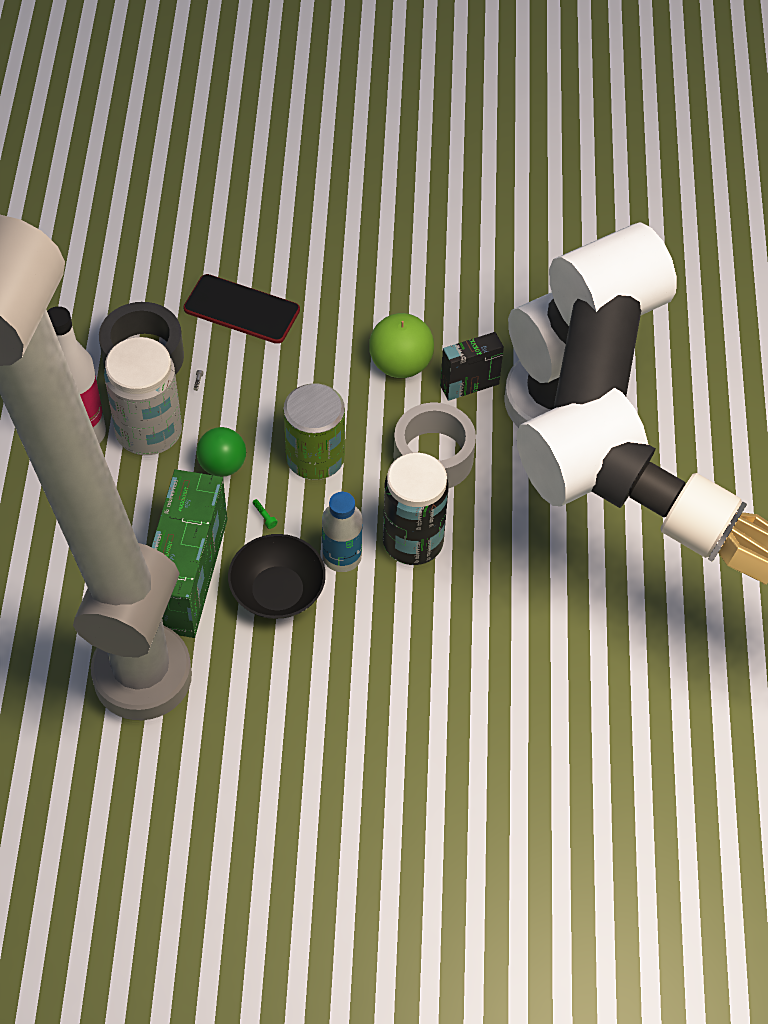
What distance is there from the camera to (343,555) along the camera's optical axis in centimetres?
211.0

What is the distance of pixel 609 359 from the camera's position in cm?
192.1

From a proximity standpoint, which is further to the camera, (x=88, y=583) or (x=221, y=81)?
(x=221, y=81)

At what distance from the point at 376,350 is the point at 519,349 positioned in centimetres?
19.4

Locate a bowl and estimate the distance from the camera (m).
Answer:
(276, 576), 2.134 m

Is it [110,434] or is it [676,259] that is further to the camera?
[676,259]

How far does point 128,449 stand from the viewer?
2223 millimetres

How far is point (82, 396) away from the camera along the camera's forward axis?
2.143 metres

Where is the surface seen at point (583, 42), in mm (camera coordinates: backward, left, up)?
(-2648, -299, 703)

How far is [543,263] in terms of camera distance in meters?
2.413

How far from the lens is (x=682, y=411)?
228.3 cm

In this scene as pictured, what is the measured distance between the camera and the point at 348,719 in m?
2.037

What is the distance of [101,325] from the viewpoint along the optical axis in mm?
2280

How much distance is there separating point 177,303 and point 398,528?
0.502m

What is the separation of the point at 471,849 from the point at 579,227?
92.9 centimetres

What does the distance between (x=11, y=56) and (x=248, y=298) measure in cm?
59.0

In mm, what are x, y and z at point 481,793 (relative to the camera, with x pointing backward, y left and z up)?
(-1991, -110, -317)
